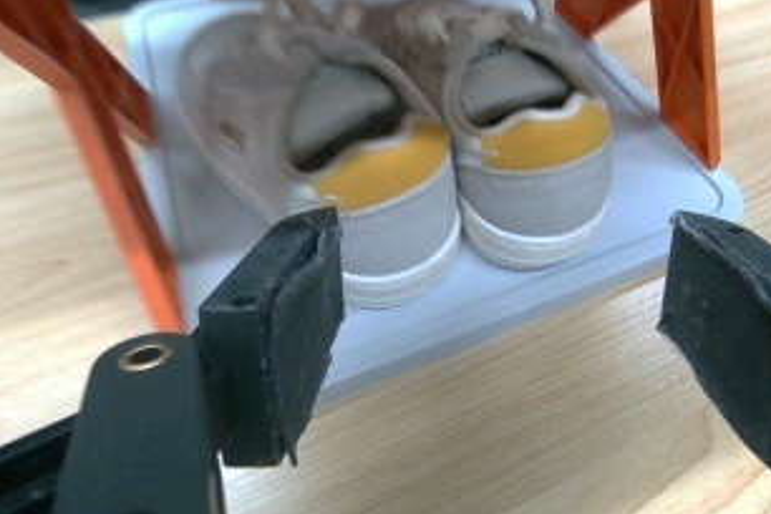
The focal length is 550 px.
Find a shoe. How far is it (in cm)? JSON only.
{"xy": [316, 127], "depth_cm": 18.2}
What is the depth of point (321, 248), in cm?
8.8
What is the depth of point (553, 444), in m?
0.186
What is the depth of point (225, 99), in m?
0.200
